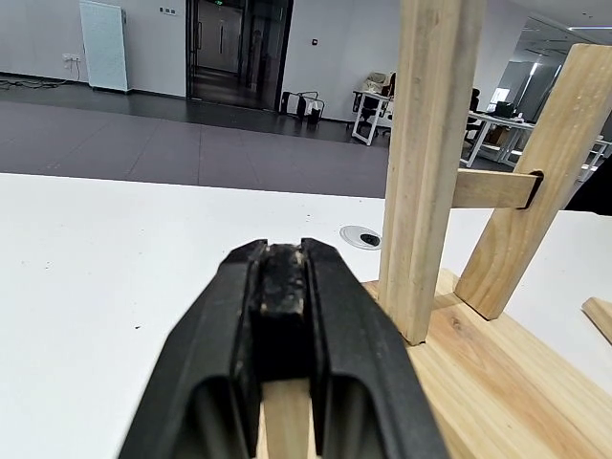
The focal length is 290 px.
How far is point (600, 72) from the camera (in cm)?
19.0
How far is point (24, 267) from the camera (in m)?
0.23
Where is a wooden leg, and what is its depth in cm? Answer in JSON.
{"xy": [441, 29], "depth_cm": 12.7}
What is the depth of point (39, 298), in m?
0.20
